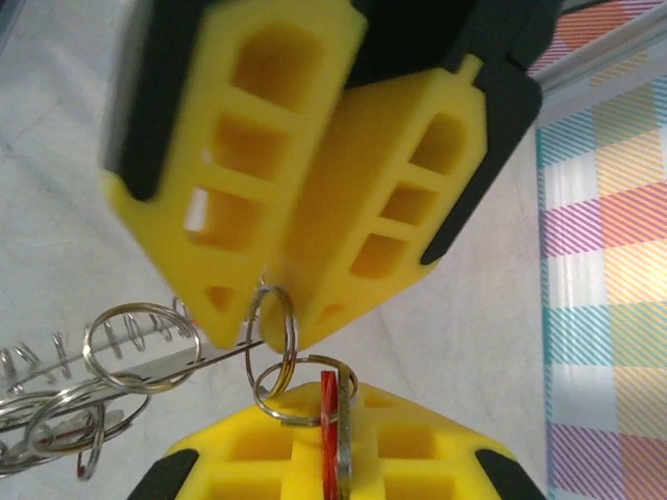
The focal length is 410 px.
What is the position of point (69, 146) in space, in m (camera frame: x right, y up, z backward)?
(-0.194, 0.079, -0.303)

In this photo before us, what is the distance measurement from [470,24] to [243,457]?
7.9 centimetres

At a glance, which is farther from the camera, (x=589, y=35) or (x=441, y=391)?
(x=589, y=35)

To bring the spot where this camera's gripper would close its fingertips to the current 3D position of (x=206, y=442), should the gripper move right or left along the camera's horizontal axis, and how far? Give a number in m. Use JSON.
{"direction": "left", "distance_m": 0.021}

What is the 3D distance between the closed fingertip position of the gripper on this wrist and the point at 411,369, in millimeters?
387

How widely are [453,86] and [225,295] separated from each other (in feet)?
0.168

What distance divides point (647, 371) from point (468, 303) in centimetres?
25.3

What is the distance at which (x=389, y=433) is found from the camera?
7.1 cm

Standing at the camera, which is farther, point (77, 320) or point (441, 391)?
point (441, 391)

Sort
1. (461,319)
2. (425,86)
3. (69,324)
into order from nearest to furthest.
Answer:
(425,86)
(69,324)
(461,319)

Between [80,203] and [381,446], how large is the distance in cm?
30.7

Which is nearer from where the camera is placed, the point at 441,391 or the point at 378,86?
the point at 378,86

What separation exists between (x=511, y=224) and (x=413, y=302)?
0.854 feet

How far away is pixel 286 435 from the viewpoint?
0.071m

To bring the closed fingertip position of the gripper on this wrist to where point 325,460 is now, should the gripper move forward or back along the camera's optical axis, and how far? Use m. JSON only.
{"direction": "back", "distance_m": 0.032}

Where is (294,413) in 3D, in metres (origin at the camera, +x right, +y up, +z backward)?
(-0.006, -0.030, -0.076)

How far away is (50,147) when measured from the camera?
296 millimetres

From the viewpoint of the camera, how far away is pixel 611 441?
0.543 m

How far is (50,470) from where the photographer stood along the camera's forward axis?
262 millimetres

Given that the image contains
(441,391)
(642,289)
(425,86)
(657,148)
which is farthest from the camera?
(657,148)

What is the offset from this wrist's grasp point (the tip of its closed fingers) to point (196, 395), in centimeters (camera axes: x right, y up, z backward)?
(-10.6, -7.9, -22.9)

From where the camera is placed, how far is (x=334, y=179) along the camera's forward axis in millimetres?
81

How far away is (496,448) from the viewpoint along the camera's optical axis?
0.063 meters

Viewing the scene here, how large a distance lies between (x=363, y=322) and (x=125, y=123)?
1.297 feet

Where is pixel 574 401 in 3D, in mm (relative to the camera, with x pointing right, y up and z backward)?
(359, -219, -592)

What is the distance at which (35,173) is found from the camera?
0.944 feet

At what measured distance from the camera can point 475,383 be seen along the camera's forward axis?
51.5 centimetres
